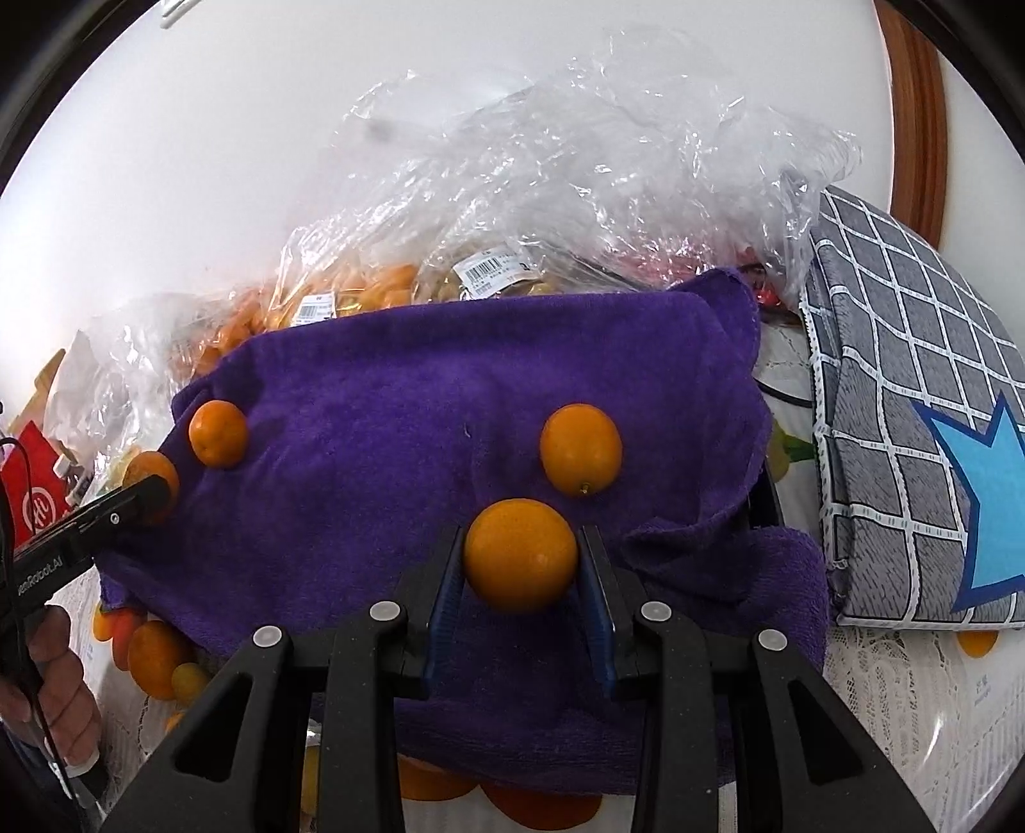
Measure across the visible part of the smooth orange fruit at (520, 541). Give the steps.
Real span ≈ 3.2 cm
Opposite edges: (520, 498), (520, 612)
Span in the image = 612 − 498 = 114 px
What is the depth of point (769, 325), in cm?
22.4
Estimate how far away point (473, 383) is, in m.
0.212
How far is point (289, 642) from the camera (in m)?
0.063
